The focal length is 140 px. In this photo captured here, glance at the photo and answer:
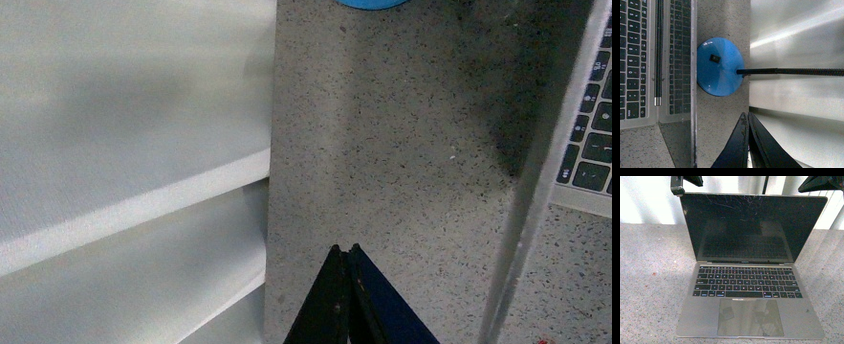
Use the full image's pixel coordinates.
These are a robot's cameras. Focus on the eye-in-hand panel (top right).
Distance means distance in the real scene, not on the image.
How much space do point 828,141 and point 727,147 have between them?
0.851ft

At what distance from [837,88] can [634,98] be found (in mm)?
339

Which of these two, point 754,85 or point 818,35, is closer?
point 818,35

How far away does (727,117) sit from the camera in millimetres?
354

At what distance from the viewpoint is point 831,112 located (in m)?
0.235

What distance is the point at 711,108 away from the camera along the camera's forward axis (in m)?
0.326

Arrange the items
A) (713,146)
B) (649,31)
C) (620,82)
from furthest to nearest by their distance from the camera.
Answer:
1. (713,146)
2. (649,31)
3. (620,82)

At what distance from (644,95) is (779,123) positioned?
0.295 metres

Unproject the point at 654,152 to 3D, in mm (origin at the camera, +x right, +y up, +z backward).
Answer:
(-142, -123, -252)

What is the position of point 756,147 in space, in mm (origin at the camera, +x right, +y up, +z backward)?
(13, -33, -74)

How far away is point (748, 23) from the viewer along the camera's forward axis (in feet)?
1.327

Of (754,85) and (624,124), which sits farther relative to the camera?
(754,85)

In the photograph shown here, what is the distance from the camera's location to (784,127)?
321mm

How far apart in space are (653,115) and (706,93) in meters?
0.115

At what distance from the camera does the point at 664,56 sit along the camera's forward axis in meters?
0.260

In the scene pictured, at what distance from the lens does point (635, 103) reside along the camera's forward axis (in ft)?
0.752

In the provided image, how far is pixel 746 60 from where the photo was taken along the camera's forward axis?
0.398 meters
